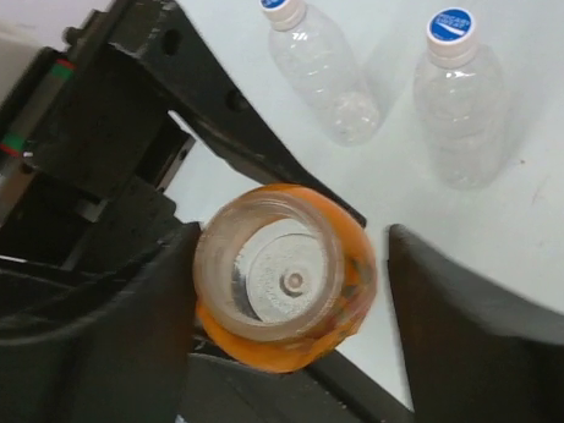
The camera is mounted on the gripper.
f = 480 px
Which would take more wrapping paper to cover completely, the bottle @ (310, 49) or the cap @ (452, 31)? the bottle
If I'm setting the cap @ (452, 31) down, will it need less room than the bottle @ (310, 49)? yes
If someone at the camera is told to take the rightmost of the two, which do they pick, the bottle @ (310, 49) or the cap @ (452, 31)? the cap
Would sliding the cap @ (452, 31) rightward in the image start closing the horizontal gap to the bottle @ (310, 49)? no
